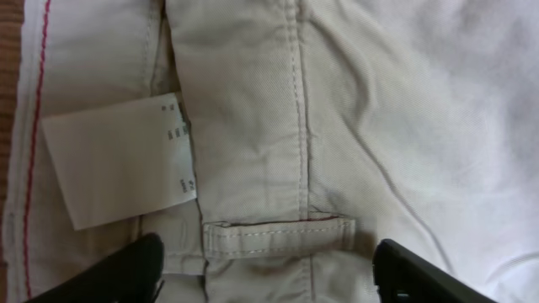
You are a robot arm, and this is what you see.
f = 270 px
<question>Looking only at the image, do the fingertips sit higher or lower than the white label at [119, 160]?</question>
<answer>Lower</answer>
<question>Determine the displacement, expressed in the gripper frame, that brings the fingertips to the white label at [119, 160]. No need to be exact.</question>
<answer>Left by 49 millimeters, up by 31 millimeters, forward by 8 millimeters</answer>
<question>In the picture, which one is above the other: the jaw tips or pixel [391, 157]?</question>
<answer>Pixel [391, 157]</answer>
